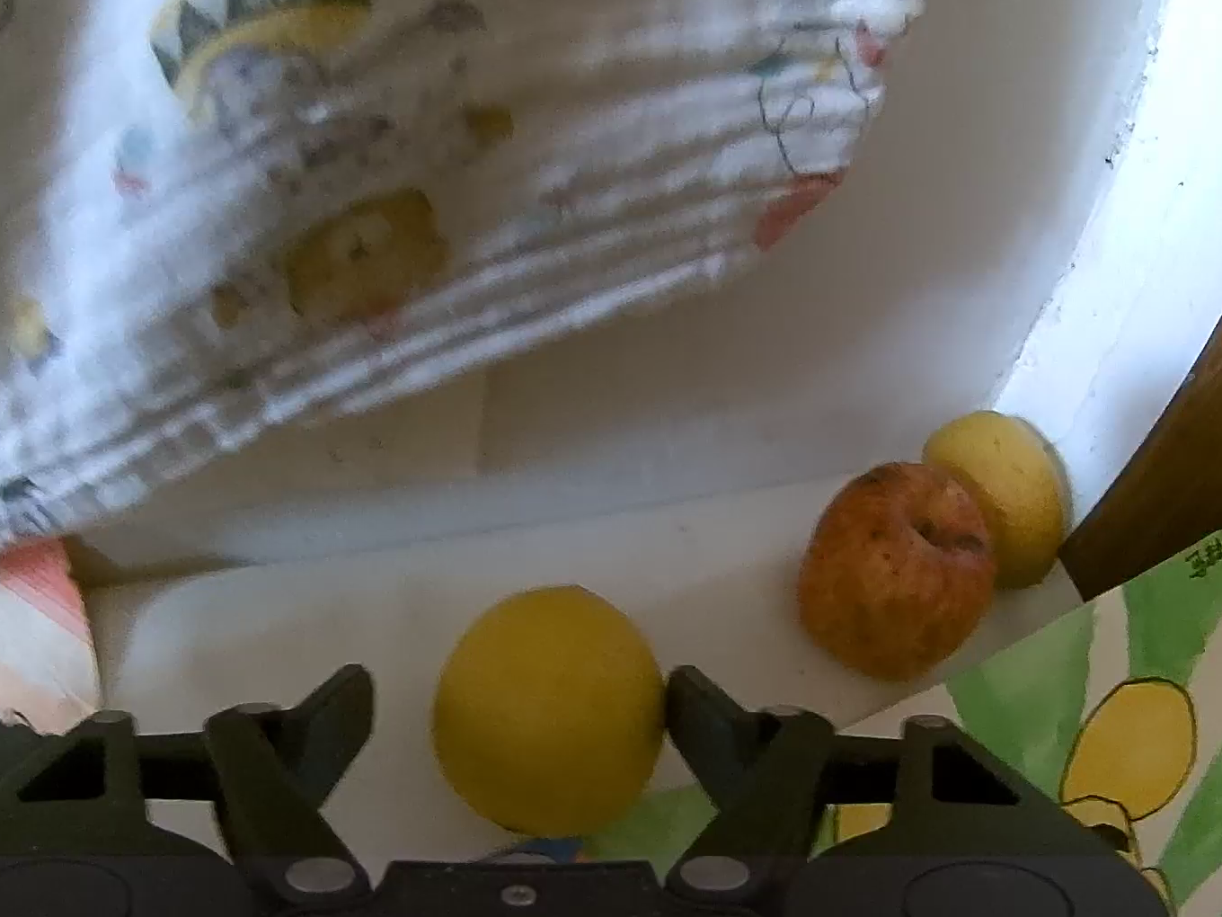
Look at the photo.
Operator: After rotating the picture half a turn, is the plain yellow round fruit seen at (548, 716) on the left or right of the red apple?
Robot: right
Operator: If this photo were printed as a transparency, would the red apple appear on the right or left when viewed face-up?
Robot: right
